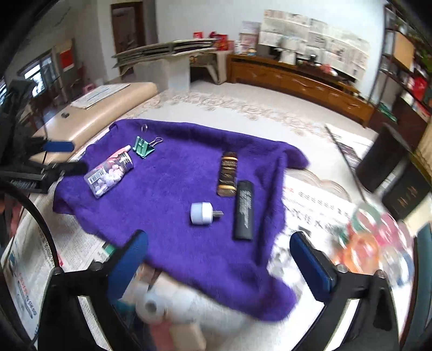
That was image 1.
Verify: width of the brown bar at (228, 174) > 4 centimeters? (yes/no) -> no
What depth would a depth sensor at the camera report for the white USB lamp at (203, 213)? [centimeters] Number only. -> 17.4
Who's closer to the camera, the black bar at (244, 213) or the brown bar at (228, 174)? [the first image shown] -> black bar
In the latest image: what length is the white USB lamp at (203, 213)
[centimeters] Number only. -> 3.5
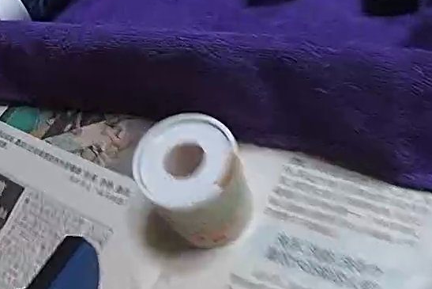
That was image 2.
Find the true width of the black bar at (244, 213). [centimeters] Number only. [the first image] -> 2.0
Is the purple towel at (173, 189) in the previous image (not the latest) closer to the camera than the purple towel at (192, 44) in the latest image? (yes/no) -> no
